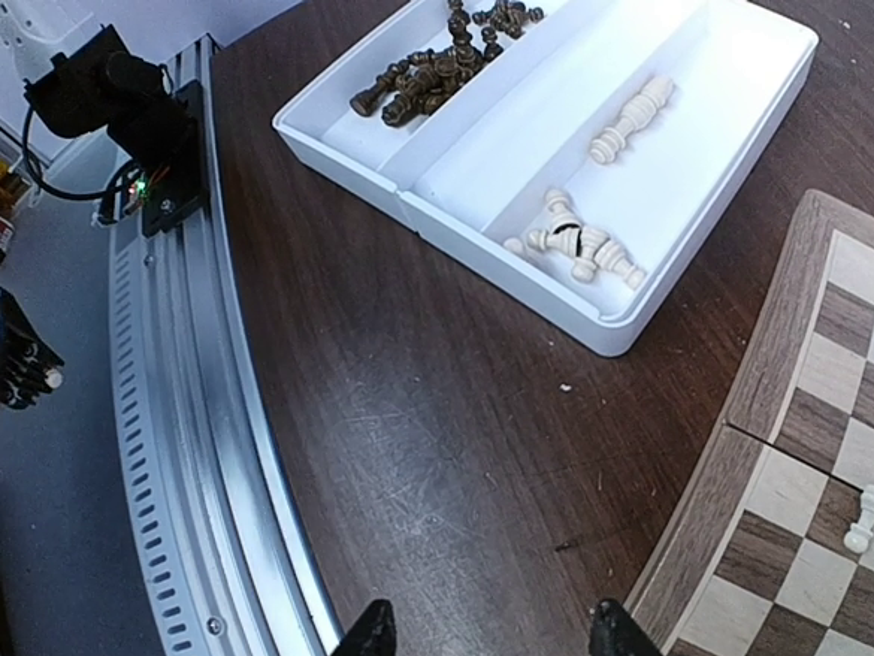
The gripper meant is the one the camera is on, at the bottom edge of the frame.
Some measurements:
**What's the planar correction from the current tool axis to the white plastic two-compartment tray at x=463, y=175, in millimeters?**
Go 16 mm left and 68 mm up.

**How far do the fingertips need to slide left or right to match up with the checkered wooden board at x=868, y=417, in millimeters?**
From here, 170 mm right.

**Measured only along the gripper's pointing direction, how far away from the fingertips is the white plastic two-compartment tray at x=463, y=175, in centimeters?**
25.2 cm from the fingertips.

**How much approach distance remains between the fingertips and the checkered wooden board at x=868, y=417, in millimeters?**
Still 93 mm.

